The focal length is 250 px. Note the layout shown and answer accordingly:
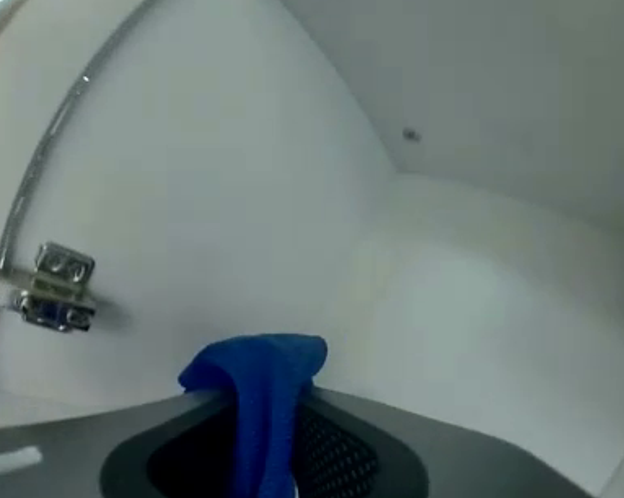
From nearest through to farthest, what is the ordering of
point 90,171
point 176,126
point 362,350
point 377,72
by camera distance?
1. point 90,171
2. point 176,126
3. point 377,72
4. point 362,350

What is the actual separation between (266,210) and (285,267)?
51 millimetres

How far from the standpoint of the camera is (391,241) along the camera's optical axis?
0.226 meters

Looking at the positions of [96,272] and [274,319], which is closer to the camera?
[96,272]

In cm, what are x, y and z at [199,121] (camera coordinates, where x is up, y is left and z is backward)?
(6.8, 5.7, -11.3)

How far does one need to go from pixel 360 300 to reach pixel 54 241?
0.736ft

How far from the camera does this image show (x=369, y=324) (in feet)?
0.682

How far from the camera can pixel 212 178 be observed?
12.9cm

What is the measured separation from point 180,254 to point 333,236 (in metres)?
0.128

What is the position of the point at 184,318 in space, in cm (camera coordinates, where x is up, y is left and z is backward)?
(-4.6, 8.4, -14.5)

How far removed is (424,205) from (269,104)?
15.8 cm

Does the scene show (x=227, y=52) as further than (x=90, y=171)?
Yes

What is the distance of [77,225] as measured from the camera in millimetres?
87

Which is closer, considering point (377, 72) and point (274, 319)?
point (377, 72)

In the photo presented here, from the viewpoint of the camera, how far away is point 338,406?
0.080 metres

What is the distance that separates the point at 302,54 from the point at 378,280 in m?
0.184

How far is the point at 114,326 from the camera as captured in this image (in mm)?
113

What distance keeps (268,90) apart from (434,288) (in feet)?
0.604

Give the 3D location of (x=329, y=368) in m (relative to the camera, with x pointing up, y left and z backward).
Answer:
(-0.108, -0.018, -0.209)

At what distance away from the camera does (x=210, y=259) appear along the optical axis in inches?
5.71

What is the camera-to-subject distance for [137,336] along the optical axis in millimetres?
125

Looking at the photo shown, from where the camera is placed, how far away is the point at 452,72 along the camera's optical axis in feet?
0.389

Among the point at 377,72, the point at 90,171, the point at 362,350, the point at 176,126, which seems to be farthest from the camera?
the point at 362,350
